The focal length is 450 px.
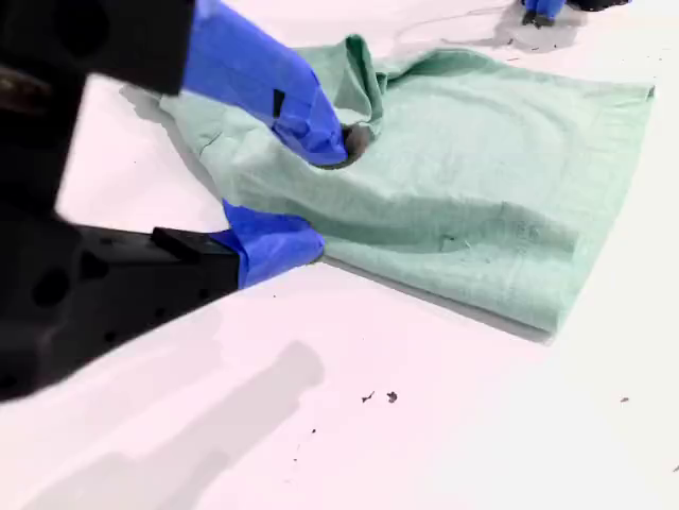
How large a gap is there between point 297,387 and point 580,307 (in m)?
0.102

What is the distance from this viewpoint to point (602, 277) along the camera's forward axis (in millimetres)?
174

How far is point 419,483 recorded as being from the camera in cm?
11.9

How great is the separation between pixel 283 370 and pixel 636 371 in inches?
4.32

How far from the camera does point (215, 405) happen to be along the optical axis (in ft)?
0.454

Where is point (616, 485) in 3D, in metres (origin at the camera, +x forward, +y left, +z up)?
(0.119, -0.064, -0.067)

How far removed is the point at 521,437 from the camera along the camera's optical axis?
0.421ft

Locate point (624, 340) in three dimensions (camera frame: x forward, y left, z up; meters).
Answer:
(0.153, -0.086, -0.034)

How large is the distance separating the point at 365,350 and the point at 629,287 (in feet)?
0.332

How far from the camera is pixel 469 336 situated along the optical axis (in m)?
0.156

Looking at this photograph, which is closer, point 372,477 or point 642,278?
point 372,477

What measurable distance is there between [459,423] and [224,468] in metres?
0.066

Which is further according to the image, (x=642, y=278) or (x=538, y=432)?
(x=642, y=278)

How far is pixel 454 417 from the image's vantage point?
5.24 inches

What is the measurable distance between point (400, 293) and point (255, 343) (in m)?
0.056

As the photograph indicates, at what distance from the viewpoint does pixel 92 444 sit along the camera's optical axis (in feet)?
0.427

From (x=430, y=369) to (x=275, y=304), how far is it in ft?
0.206

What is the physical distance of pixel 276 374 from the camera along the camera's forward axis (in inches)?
5.74

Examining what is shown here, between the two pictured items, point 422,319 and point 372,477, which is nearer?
point 372,477

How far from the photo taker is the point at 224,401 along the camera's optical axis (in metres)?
0.139

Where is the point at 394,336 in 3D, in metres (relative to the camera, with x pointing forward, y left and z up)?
(0.156, -0.011, -0.034)
